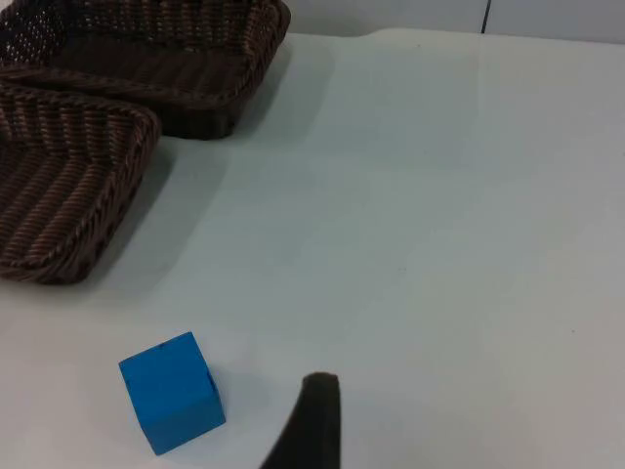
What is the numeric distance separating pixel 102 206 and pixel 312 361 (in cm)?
19.6

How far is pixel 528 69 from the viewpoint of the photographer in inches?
26.14

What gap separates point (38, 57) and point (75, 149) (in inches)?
6.64

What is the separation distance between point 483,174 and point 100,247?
1.137 feet

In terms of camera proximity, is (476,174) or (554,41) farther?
(554,41)

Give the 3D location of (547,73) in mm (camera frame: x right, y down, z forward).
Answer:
(259, -195, 659)

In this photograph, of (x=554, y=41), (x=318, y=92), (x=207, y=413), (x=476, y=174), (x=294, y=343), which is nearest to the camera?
(x=207, y=413)

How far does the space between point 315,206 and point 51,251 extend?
0.222 m

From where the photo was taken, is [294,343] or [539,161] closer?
[294,343]

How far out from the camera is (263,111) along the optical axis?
2.050 feet

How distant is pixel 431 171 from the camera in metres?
0.563

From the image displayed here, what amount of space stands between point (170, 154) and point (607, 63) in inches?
19.29

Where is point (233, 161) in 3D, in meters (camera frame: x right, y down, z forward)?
(-0.075, -0.087, 0.576)

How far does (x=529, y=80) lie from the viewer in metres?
0.652

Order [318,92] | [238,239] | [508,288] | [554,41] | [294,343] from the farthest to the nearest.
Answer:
1. [554,41]
2. [318,92]
3. [238,239]
4. [508,288]
5. [294,343]

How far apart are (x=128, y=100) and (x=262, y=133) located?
0.132m

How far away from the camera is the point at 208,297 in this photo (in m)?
0.473

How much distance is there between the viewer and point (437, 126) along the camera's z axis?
604 millimetres

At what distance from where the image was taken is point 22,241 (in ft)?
1.624

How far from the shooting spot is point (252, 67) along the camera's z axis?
0.557 m

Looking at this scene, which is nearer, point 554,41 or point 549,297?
point 549,297

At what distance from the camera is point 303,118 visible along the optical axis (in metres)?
0.617

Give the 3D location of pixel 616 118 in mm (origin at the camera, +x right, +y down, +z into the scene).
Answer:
(308, -134, 607)
